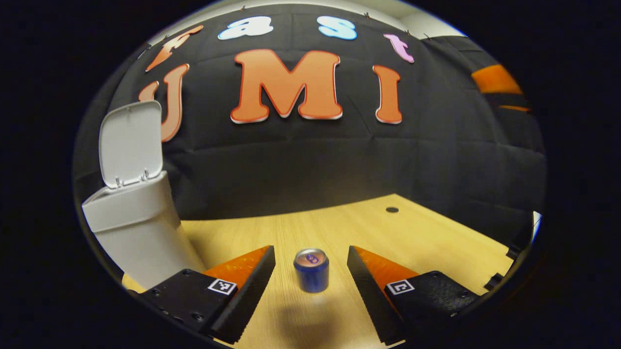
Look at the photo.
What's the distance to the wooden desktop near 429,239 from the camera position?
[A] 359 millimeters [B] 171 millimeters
[A] 359 millimeters
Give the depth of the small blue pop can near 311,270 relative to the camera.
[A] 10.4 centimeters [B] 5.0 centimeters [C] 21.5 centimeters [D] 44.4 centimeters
[C] 21.5 centimeters
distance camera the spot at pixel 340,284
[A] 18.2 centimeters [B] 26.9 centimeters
[B] 26.9 centimeters
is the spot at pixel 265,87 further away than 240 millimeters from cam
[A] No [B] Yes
[B] Yes
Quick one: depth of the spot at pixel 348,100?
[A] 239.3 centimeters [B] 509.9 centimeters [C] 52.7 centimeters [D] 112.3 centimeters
[C] 52.7 centimeters
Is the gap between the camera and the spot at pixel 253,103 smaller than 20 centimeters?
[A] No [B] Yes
[A] No
